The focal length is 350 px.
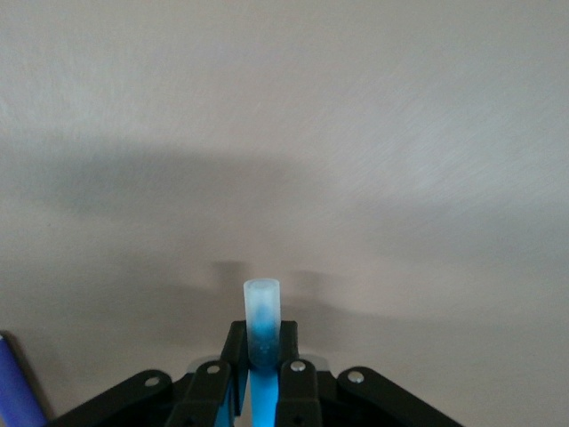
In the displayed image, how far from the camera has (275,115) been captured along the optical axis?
17.2cm

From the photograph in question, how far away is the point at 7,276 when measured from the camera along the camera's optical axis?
18.4 centimetres

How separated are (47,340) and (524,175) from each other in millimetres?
271

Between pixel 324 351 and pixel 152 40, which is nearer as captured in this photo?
pixel 152 40

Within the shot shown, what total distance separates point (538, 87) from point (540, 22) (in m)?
0.030

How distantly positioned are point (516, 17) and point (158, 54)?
0.575 feet

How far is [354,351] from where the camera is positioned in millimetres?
189

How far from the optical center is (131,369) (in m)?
0.191

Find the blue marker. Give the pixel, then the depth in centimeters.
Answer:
(261, 342), 14.2 centimeters

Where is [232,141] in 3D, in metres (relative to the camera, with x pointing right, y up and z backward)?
(-0.027, 0.037, -0.174)

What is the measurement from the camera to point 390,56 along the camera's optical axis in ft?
0.551

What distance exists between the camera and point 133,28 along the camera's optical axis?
0.166 metres

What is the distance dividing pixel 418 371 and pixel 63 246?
0.205 metres

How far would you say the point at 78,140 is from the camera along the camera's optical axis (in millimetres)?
174

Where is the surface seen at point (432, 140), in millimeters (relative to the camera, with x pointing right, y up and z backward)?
(74, 38, -173)

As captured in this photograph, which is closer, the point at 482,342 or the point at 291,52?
the point at 291,52

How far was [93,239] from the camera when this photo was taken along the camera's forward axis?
18.1 centimetres

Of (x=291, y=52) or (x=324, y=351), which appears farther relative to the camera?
(x=324, y=351)
